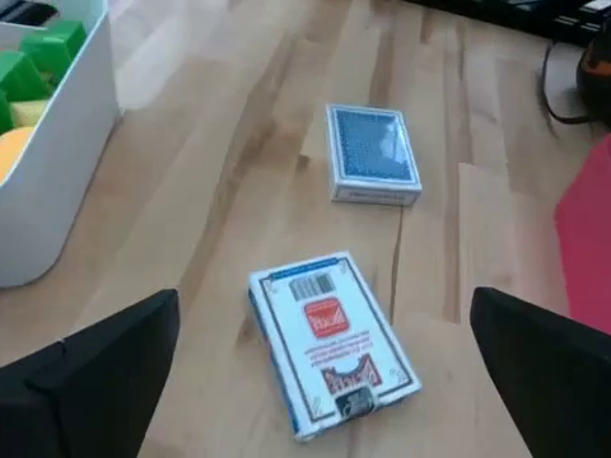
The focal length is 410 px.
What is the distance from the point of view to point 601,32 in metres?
0.41

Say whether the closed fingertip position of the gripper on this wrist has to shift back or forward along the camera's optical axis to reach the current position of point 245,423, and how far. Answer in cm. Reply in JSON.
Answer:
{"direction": "forward", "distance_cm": 10.0}

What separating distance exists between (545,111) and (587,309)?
248mm

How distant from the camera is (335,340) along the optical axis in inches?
8.80

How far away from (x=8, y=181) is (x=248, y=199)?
0.15 m

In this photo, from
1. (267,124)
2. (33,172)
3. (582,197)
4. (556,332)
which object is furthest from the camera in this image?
(267,124)

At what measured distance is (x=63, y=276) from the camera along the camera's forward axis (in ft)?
0.78

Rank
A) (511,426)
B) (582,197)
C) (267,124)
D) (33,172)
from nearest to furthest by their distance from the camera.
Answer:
(33,172) → (511,426) → (582,197) → (267,124)

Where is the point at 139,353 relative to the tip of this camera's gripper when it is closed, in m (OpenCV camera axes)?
(-0.040, 0.006, -0.026)

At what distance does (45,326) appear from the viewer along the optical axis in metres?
0.22

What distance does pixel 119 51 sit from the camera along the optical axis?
1.223ft

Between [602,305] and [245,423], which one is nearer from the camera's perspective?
[245,423]

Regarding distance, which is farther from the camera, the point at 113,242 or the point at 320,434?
the point at 113,242

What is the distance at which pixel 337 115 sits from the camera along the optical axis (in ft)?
1.11

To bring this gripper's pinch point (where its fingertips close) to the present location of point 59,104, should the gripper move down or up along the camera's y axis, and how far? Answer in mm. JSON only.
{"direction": "up", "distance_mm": 87}

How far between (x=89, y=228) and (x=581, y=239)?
0.33 meters

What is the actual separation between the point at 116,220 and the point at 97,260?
0.101 ft

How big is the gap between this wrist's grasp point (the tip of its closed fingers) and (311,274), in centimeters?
13.6

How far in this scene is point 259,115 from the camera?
13.85 inches

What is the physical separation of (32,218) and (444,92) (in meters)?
0.37

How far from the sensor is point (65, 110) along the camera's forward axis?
22.5 centimetres

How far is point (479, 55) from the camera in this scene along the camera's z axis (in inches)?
18.52

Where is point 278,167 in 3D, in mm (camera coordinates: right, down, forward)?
(-21, -48, 319)

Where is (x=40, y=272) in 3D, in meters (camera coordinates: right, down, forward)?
(-0.154, 0.026, 0.232)

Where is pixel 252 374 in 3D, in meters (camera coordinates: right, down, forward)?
(-0.029, 0.080, 0.224)

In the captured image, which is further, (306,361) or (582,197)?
(582,197)

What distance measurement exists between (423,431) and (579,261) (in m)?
0.16
